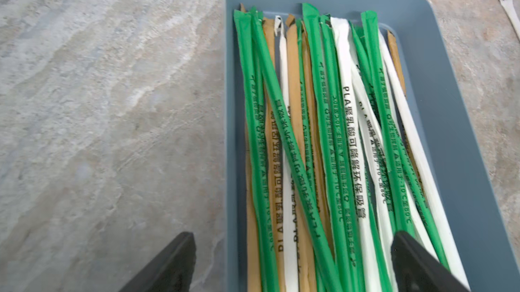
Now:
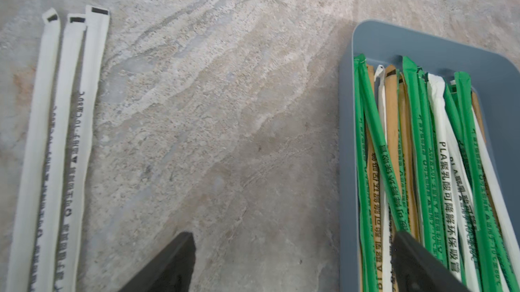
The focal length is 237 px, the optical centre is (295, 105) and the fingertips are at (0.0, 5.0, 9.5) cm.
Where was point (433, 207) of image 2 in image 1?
[338, 156]
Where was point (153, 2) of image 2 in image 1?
out of view
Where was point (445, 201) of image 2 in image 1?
[350, 147]
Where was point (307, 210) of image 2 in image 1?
[199, 184]
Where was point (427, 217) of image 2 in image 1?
[330, 167]
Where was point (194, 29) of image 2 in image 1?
[46, 4]
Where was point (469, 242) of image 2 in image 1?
[381, 186]
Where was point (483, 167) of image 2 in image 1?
[398, 105]
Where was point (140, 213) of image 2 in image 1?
out of view
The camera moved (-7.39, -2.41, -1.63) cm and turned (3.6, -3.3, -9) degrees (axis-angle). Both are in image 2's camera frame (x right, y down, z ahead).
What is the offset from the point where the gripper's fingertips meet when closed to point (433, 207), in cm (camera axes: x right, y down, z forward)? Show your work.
In image 1: (338, 156)
Lens distortion: small
With the camera's turn undone = (338, 156) rotated by (-3.6, 3.3, 9) degrees = (343, 180)
Shift in x = 343 - 433 = -90 px
Pixels from centre = 343 - 295 = 48 px
Depth = (focal length × move right - pixels from centre × move ahead) / shift = (237 × (-7.39) - 48 × (-1.63)) / (-90) = (-1751.43 - (-78.24)) / (-90) = -1673.19 / (-90) = 18.6 cm
Right of the camera ≈ 10.9 cm
Down from the camera ≈ 7.5 cm
Offset = (right, down, depth) - fingertips = (10.9, 7.5, 18.6) - (0.0, 5.0, 9.5) = (10.9, 2.5, 9.1) cm
Would the fingertips close on that exact spot? no
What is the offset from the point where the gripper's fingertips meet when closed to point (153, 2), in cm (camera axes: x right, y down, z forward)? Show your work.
In image 1: out of view, so can't triangulate
Depth by eye ≈ 20.5 cm
Right of the camera ≈ -12.3 cm
Down from the camera ≈ -8.4 cm
Offset = (right, down, depth) - fingertips = (-12.3, -8.4, 20.5) - (0.0, 5.0, 9.5) = (-12.3, -13.4, 11.0) cm
Would the fingertips close on that exact spot? no
